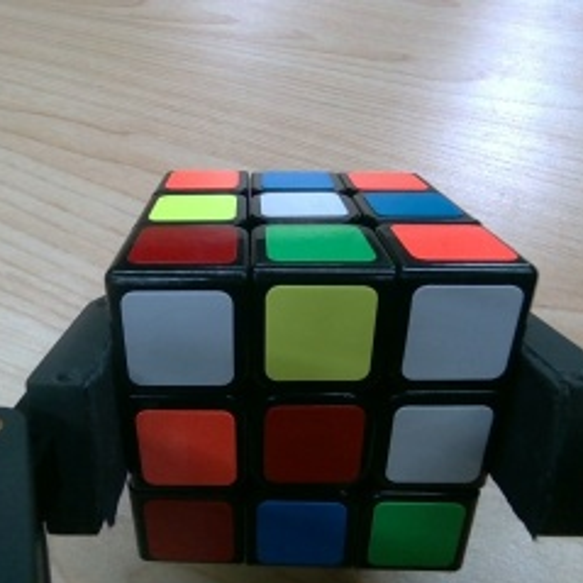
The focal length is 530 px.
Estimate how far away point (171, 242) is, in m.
0.075
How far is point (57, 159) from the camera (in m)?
0.193
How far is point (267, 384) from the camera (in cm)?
7.3
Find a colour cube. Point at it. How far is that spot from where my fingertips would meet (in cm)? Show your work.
Where the fingertips would meet: at (296, 323), depth ≈ 11.2 cm
Colour cube: at (318, 298), depth ≈ 6.8 cm
Forward = object depth - fingertip depth = 6.8 - 11.2 = -4.4 cm
Right of the fingertips ≈ -0.1 cm
Down from the fingertips ≈ -0.6 cm
Distance = √(forward² + right² + down²) = √((-4.4)² + (-0.1)² + (-0.6)²) = 4.4 cm
